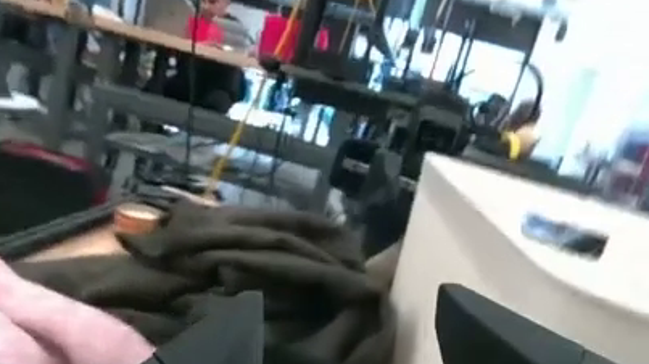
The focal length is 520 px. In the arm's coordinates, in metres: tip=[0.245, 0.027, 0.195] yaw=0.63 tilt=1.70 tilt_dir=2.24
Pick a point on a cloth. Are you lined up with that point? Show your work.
Cloth: at (221, 250)
Where the gripper would land if lowered straight down: below the picture
Gap right in the picture ~ -0.050 m
Gap up in the picture ~ 0.281 m
Picture right, in the arm's axes = (cos(yaw), sin(yaw)) = (cos(0.63), sin(0.63)) = (0.808, 0.589)
Picture up, in the arm's axes = (-sin(yaw), cos(yaw)) = (-0.589, 0.808)
Move = gap right * picture right + gap up * picture up = -0.050 * (0.808, 0.589) + 0.281 * (-0.589, 0.808) = (-0.206, 0.198) m
New position = tip + move = (0.245, 0.027) + (-0.206, 0.198) = (0.039, 0.225) m
Distance to move = sqrt((-0.206)**2 + 0.198**2) = 0.286 m
Lined up (within 0.02 m)? 0.286 >= 0.02, so no
